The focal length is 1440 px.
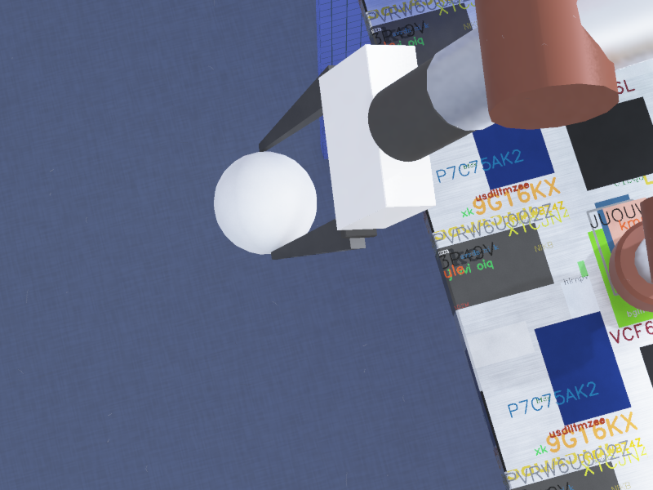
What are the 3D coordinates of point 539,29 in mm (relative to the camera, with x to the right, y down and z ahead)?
(91, -92, 615)

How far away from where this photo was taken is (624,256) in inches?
47.73

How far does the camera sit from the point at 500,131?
127.7 cm

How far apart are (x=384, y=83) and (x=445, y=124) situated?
76 millimetres

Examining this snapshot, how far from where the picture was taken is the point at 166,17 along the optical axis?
2.198 metres

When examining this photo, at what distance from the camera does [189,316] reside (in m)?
2.084

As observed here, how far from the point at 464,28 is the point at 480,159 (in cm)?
12.5

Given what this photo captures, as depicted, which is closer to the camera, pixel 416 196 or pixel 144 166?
pixel 416 196

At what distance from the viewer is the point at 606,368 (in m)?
1.224

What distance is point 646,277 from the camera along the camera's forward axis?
120.0cm

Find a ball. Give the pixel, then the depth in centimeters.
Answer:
[264,202], 90.2 centimeters

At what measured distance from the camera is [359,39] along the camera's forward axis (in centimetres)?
172.4

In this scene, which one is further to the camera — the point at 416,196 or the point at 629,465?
the point at 629,465

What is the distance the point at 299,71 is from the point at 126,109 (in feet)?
0.870

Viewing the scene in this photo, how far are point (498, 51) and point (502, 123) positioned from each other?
0.128ft

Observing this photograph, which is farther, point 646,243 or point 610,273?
point 610,273

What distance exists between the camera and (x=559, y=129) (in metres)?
1.277

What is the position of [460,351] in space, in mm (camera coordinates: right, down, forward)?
(193, 153, 2068)
